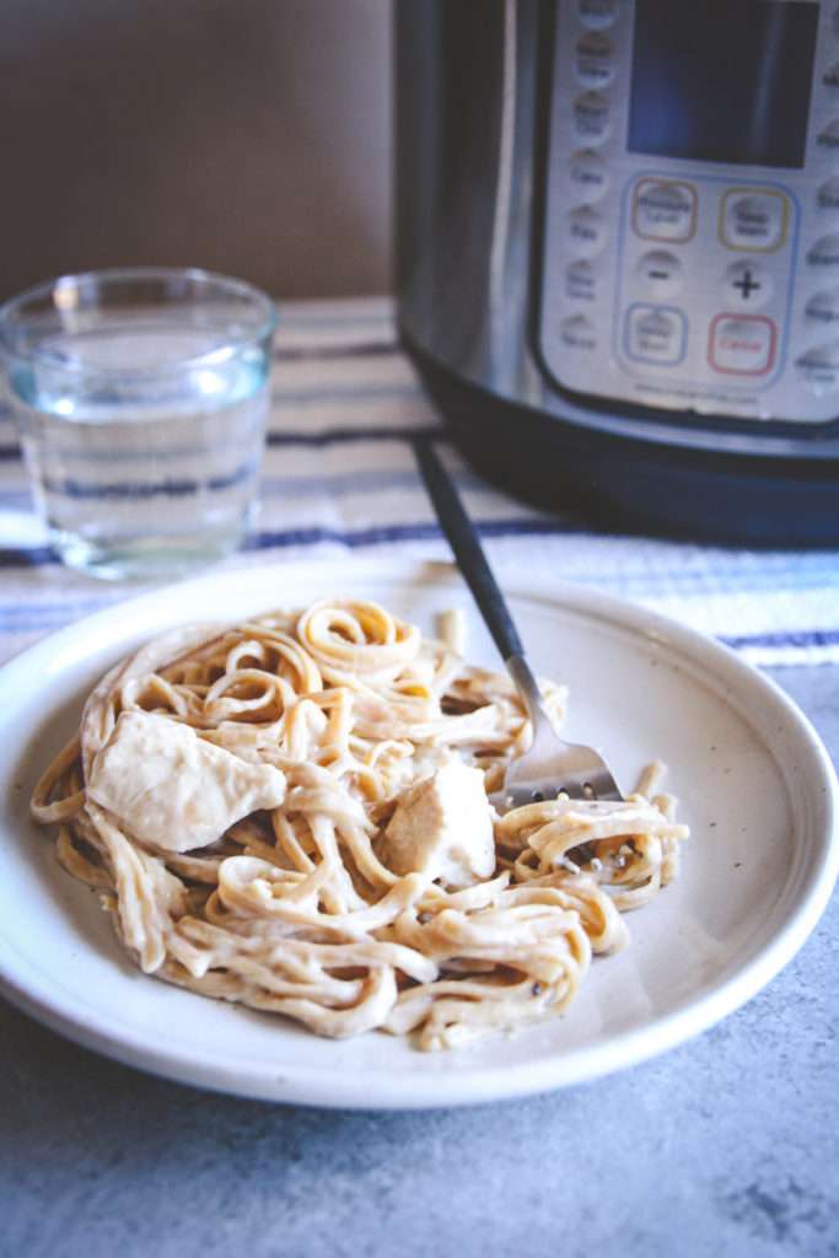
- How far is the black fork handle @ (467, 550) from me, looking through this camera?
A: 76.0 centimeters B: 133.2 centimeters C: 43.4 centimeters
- A
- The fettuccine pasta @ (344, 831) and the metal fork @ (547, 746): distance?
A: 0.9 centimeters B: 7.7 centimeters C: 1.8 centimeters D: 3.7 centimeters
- B
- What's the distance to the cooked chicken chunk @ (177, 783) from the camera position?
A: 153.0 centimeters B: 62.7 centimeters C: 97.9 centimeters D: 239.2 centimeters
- B
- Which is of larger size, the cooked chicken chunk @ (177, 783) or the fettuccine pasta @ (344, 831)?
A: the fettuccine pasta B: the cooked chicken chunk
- A
